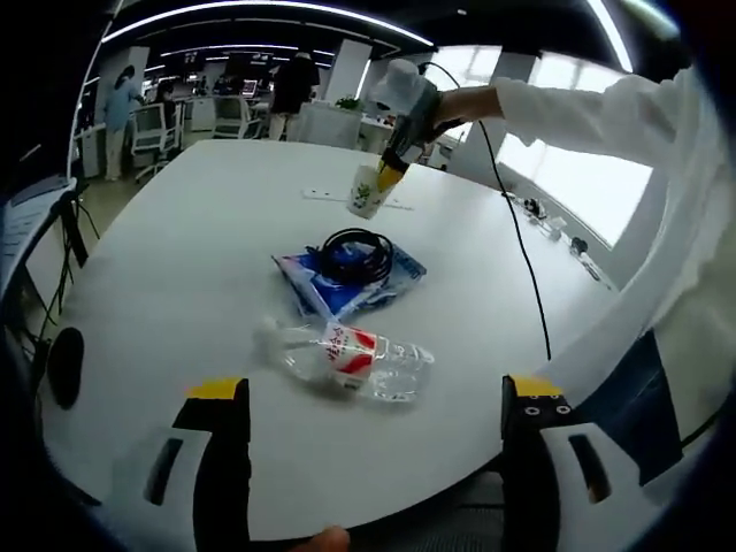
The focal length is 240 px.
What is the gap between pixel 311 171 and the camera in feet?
2.173

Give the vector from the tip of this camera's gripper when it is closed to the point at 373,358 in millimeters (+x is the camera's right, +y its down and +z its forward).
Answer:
(1, 24, 79)

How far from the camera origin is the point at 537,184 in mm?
2070

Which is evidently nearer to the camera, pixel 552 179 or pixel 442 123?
pixel 442 123

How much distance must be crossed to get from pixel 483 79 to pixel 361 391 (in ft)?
12.881

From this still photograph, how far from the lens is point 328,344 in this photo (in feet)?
0.657

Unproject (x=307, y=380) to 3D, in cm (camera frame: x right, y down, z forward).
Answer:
(-6.8, 10.7, 22.0)

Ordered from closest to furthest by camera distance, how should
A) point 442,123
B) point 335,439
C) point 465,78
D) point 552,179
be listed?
point 335,439 < point 442,123 < point 552,179 < point 465,78

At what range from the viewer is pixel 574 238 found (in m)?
1.200

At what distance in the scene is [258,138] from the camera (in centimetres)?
234.2

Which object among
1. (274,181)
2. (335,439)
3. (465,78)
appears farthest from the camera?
(465,78)

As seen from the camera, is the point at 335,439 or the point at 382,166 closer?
the point at 335,439

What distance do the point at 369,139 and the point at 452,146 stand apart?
1303 mm

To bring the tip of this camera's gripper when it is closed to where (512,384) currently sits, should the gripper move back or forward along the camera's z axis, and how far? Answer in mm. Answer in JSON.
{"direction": "back", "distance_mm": 36}

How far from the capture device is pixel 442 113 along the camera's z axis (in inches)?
10.52

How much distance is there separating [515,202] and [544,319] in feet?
4.333

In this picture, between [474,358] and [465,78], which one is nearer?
[474,358]

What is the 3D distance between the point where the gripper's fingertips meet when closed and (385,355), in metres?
0.089

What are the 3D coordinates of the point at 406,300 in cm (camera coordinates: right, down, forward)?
(4.6, 4.0, 35.5)

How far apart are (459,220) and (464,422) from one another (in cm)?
60.4

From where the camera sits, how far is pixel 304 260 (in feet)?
1.027

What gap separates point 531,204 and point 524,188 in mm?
959

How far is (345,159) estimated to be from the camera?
34.44 inches

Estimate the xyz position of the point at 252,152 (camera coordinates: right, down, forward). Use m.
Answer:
(-0.436, -0.429, 0.701)

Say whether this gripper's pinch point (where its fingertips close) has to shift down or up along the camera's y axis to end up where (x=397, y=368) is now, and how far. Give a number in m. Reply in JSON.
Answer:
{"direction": "down", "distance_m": 0.036}

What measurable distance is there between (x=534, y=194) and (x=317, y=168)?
2.410 m

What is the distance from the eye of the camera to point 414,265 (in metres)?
0.385
